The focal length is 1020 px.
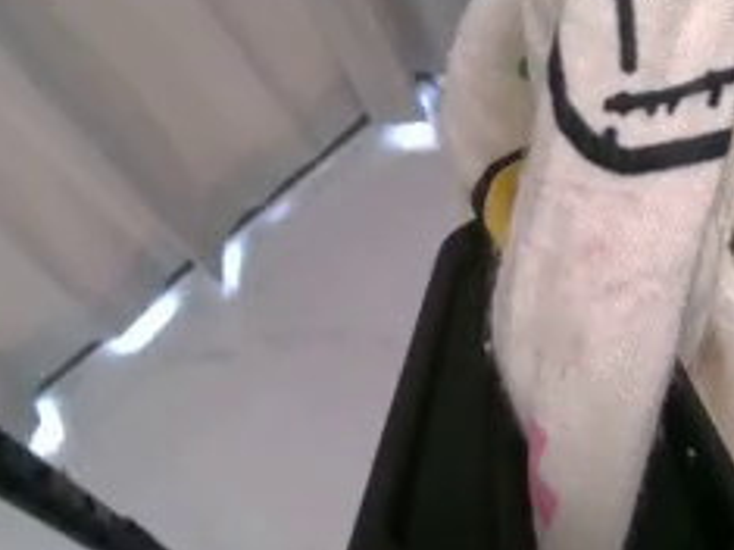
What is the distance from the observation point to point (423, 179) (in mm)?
1597

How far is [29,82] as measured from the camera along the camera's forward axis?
1220mm

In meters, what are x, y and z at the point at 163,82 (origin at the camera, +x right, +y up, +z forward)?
(-0.260, 0.249, 1.338)

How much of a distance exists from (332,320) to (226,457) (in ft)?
0.817

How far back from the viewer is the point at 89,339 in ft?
5.055

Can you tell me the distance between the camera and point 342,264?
1.561 meters

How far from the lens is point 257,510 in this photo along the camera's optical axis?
1.373m

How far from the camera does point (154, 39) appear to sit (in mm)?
1286

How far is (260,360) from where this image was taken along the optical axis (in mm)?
1517

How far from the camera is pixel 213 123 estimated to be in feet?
4.737

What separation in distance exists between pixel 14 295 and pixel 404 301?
53.6 centimetres

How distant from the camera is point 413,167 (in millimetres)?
1609

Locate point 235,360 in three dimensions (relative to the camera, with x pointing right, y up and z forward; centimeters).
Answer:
(-19.1, -12.8, 153.1)

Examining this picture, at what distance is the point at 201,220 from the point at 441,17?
469 millimetres

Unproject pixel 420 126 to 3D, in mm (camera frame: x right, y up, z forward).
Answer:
(88, 237, 1632)
